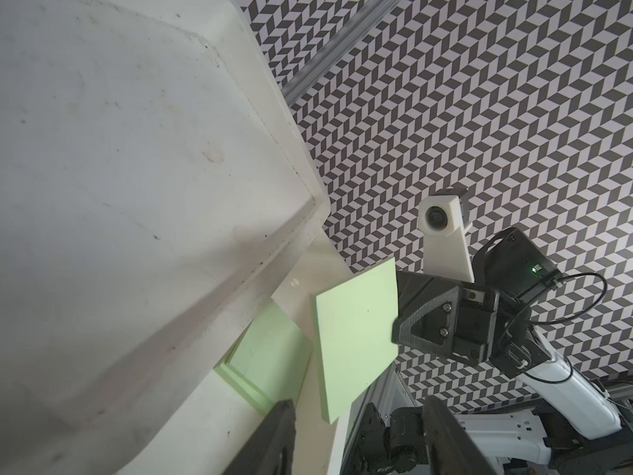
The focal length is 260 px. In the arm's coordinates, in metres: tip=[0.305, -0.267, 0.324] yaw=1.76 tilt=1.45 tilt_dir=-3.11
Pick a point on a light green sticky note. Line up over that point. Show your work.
Light green sticky note: at (355, 309)
Going straight down, the gripper lands at: (228, 447)
Gap right in the picture: about 0.027 m
Gap up in the picture: about 0.065 m
Picture right, in the arm's axes = (cos(yaw), sin(yaw)) = (cos(1.76), sin(1.76)) = (-0.188, 0.982)
Picture up, in the arm's axes = (-sin(yaw), cos(yaw)) = (-0.982, -0.188)
Move = gap right * picture right + gap up * picture up = 0.027 * (-0.188, 0.982) + 0.065 * (-0.982, -0.188) = (-0.069, 0.014) m
Target = tip + move = (0.305, -0.267) + (-0.069, 0.014) = (0.236, -0.253) m
Distance to move = sqrt((-0.069)^2 + 0.014^2) = 0.070 m
Already lined up (within 0.02 m)? 0.070 >= 0.02, so no
